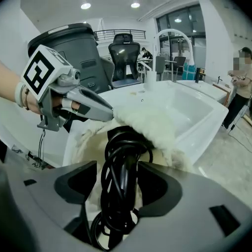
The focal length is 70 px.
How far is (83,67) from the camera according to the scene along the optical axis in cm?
39.7

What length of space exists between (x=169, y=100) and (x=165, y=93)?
2.62 inches

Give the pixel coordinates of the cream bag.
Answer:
(150,123)

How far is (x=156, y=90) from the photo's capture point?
420 millimetres

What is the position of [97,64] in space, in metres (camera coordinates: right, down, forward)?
(-0.212, -0.482, 0.449)

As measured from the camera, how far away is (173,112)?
0.471m

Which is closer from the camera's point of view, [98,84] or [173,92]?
[173,92]

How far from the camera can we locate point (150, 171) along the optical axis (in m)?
0.070

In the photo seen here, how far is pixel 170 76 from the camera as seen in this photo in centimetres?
234.5

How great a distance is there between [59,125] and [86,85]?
498 millimetres

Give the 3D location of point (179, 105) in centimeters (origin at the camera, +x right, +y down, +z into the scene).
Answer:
(36.7, -14.0, 44.9)

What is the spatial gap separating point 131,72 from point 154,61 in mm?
939

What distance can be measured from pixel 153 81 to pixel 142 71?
1677 mm

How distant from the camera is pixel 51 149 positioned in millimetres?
348

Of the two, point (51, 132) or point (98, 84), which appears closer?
point (51, 132)

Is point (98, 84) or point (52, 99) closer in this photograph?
point (52, 99)

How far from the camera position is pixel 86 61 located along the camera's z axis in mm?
388

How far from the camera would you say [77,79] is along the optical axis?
125mm
